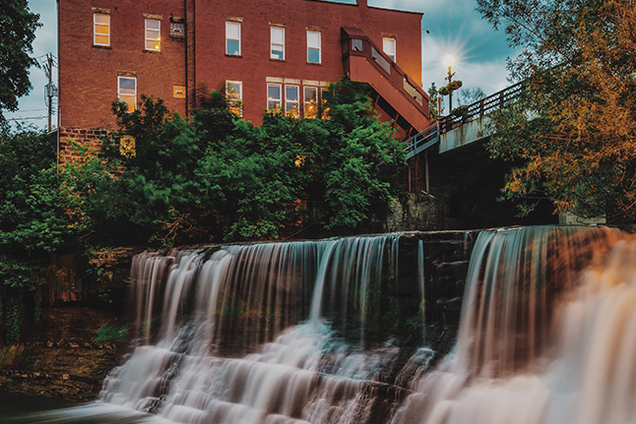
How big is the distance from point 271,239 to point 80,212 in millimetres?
6504

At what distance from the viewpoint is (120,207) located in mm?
17451

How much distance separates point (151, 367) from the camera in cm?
1367

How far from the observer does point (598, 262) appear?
898cm

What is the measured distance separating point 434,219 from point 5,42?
25814 mm

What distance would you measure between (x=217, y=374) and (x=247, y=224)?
27.1 feet

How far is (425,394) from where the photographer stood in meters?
8.58

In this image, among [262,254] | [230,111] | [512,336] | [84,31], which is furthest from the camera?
[84,31]

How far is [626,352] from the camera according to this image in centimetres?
738

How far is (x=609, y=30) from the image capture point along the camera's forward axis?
1200 centimetres

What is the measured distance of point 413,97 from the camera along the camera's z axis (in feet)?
96.5

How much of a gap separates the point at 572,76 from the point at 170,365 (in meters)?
11.8

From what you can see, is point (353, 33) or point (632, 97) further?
point (353, 33)

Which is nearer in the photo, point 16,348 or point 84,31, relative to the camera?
point 16,348

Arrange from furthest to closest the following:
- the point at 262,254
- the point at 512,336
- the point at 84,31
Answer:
the point at 84,31, the point at 262,254, the point at 512,336

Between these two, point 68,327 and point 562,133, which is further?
point 68,327

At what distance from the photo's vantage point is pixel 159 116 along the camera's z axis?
20989 millimetres

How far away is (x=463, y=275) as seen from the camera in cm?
1059

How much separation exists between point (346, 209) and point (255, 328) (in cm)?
905

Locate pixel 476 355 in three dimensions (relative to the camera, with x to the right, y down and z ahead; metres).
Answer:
(2.73, 2.49, 9.27)

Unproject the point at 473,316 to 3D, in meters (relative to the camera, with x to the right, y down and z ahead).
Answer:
(2.86, 1.93, 9.91)

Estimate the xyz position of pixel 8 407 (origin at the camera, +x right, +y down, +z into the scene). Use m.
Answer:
(-7.44, 4.71, 12.84)

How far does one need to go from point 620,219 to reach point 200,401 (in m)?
12.7
